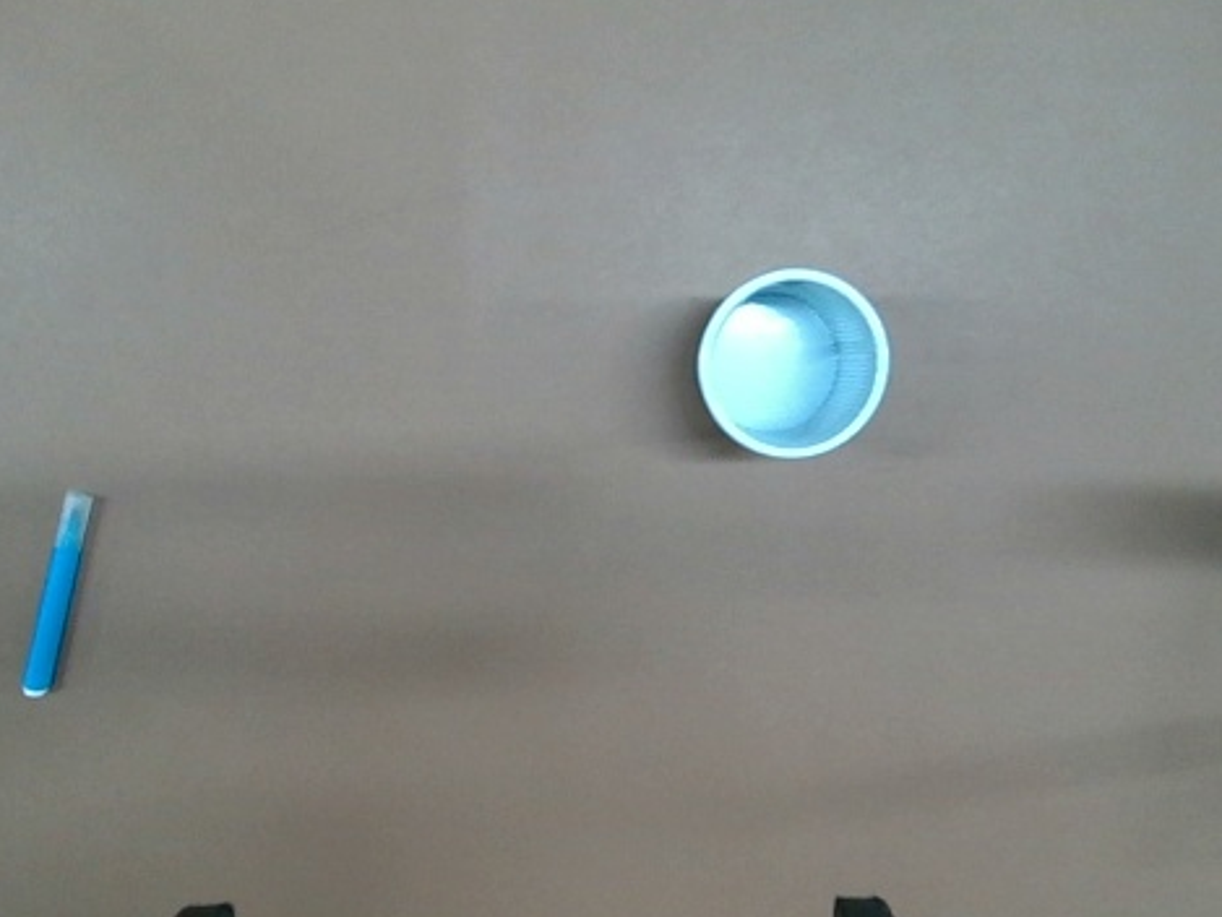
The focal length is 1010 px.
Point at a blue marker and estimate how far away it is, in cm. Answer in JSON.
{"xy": [74, 514], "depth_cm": 59.6}
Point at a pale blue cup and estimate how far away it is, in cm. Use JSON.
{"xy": [793, 352], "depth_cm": 56.4}
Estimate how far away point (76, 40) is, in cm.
54.6
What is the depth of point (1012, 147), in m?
0.55
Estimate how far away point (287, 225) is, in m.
0.56
